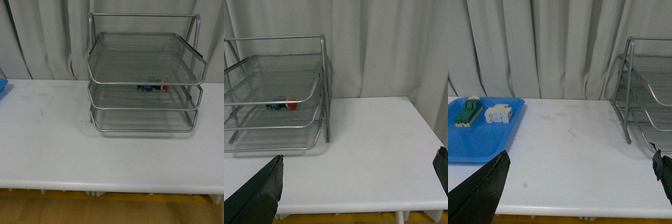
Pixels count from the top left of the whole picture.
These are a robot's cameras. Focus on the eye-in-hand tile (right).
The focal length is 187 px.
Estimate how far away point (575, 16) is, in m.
0.569
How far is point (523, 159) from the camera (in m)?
0.465
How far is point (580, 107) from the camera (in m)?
0.700
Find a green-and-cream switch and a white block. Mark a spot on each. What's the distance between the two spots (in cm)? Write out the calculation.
Green-and-cream switch: at (467, 112), depth ≈ 63.0 cm
White block: at (498, 114), depth ≈ 61.5 cm
Gap in the image plane ≈ 11.1 cm
Depth gap = 63.0 - 61.5 = 1.5 cm
Distance = √(gap in the image plane² + depth gap²) = √(11.1² + 1.5²) = 11.2 cm
